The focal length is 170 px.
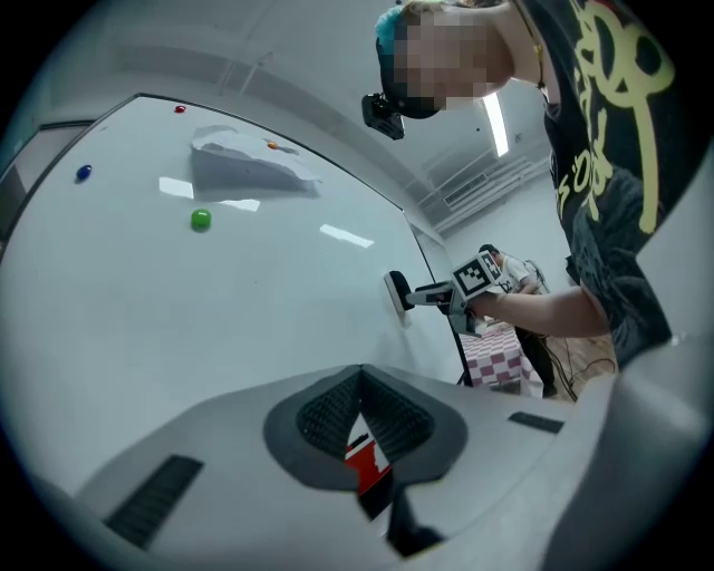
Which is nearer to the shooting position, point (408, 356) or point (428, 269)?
point (408, 356)

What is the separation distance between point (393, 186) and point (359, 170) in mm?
825

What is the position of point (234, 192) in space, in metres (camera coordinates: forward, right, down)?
(0.230, -0.211, -0.162)

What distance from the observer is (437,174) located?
2.255m

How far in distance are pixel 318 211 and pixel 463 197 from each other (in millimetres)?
3196

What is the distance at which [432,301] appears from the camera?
343 millimetres

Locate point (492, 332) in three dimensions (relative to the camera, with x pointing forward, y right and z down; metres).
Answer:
(1.259, 1.213, 0.421)

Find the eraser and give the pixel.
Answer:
(396, 297)

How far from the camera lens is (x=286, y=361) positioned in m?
0.196

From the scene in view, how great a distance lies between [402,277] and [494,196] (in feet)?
10.743

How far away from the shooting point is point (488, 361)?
866mm

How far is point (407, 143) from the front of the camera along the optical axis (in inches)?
69.09

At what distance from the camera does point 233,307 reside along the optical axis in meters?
0.178

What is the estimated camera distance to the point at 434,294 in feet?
1.100

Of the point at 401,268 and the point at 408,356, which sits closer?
the point at 408,356

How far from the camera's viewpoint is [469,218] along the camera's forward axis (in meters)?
2.764

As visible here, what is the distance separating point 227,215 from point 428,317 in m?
0.589

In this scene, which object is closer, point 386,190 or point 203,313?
point 203,313
